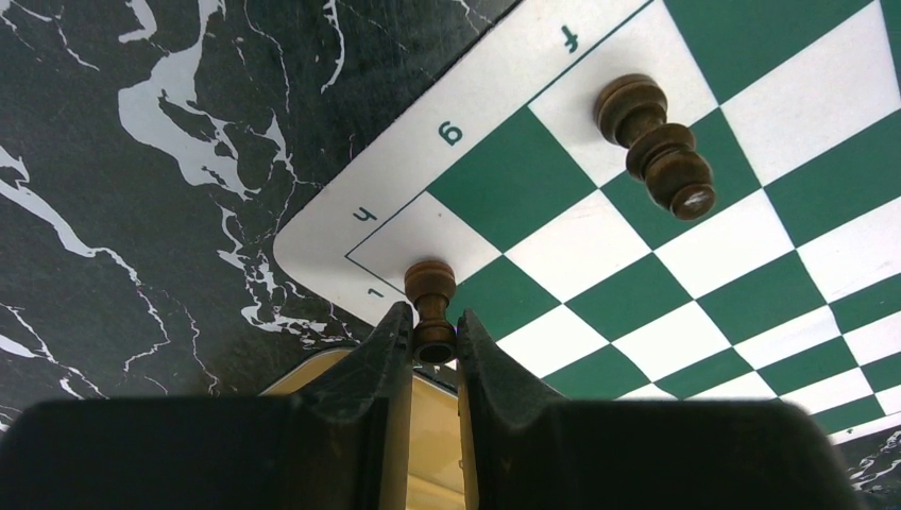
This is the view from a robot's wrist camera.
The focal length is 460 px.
Question: Along the approach axis only, how far from the fingertips to the board @ 733,305, in cm?
Answer: 1.9cm.

Question: If the gripper were to line up with the board @ 733,305, would it shift left or right?
a. right
b. left
Answer: a

Question: what sideways move puts the gripper in line with the dark brown pawn @ 664,164?
a. right 4.8cm
b. left 4.8cm
Answer: a

